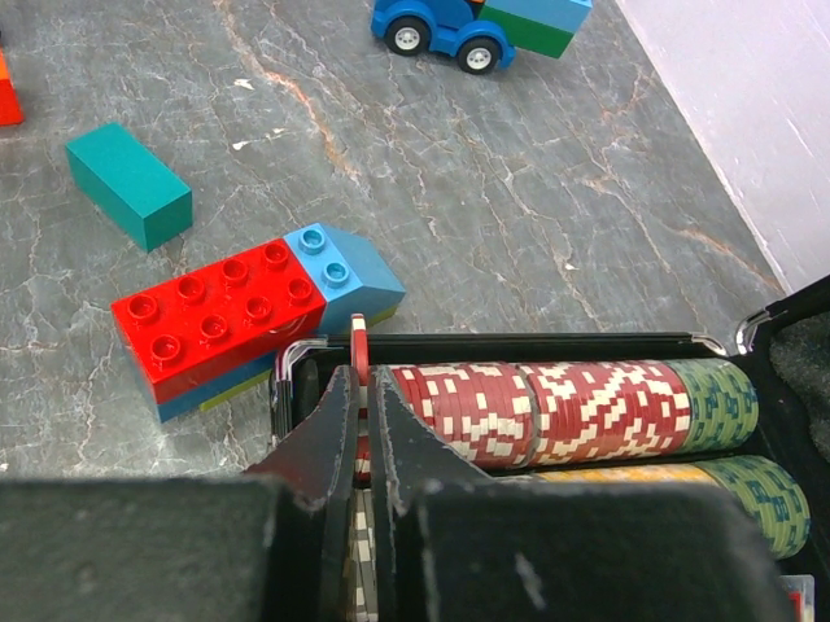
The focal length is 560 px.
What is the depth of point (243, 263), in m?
0.19
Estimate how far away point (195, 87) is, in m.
0.30
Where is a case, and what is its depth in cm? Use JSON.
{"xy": [825, 350], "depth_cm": 22.8}
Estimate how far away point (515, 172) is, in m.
0.33
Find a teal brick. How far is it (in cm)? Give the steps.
Location: (134, 188)
Opposite edges: (81, 137), (181, 233)
Size in the image = √((181 − 81)² + (233 − 137)²) = 139 px
Actual size ≈ 5.6 cm
Distance = focal length × actual size / size in the image = 560 × 5.6 / 139 = 22.6 cm
